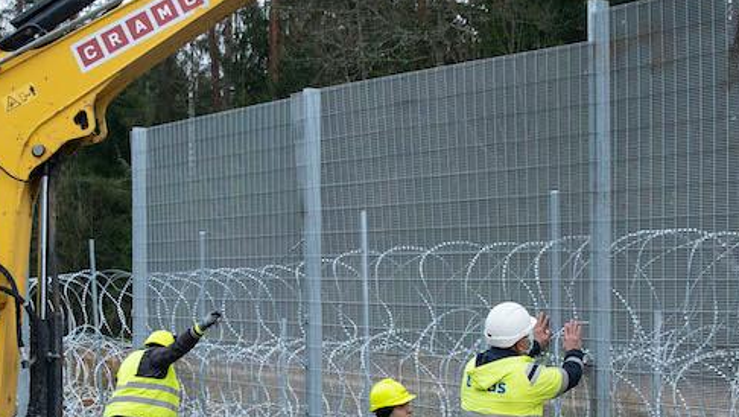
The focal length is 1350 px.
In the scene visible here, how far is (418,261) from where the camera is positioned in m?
7.32

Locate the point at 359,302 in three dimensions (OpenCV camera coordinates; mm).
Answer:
(-58, 536, 7740)

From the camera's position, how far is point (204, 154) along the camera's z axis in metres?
9.36

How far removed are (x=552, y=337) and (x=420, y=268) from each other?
1140 millimetres

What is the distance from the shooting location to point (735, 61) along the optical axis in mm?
5655

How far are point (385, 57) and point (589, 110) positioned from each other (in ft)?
51.2

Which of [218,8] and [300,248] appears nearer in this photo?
[218,8]

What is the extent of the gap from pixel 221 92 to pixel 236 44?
170 cm

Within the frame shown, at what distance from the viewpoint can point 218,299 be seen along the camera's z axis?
919 centimetres

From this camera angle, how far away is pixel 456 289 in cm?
705

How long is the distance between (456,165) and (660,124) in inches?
56.9

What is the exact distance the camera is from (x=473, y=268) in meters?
6.94

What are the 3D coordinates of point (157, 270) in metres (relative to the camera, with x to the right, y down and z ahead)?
(-1.57, 0.45, 9.95)

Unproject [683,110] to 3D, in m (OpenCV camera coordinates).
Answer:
(1.34, -0.42, 5.85)

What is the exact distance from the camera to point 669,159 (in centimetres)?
589

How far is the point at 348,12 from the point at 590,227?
56.7 feet

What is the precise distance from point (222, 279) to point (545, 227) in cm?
319

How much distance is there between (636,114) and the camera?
6073 mm

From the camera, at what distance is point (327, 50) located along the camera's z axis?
23177 mm

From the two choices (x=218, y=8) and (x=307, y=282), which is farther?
(x=307, y=282)

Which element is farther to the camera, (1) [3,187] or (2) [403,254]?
(2) [403,254]
